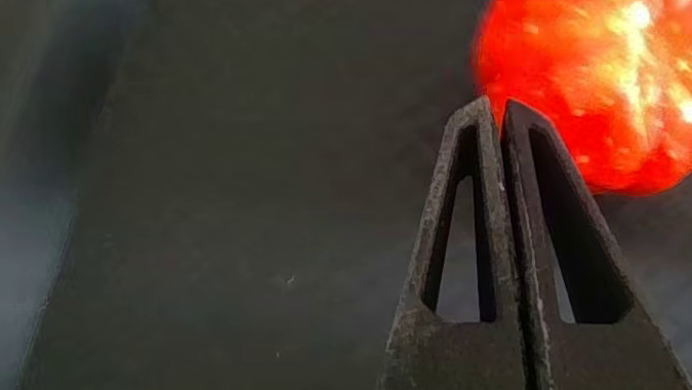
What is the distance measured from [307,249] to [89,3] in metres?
0.122

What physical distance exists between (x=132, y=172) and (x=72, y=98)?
0.034 m

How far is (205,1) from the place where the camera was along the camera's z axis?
0.260 m

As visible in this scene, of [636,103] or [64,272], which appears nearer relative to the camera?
[636,103]

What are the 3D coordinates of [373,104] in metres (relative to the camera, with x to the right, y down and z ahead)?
(0.010, -0.032, 0.232)

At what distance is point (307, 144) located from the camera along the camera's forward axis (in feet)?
0.752

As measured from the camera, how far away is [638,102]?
0.517 ft

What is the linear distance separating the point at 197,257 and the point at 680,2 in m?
0.164

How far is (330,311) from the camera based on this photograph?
0.205m

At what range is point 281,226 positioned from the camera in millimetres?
219

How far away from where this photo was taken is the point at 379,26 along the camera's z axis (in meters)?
0.245

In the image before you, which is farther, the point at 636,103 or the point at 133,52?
the point at 133,52

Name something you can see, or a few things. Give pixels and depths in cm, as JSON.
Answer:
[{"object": "black tray", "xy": [194, 183], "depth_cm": 23.0}]

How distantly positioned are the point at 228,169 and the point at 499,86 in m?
0.100

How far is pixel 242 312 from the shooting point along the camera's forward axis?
0.210m

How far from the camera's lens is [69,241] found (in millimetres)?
228

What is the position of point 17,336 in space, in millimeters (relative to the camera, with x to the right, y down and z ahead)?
(-96, 41, 215)
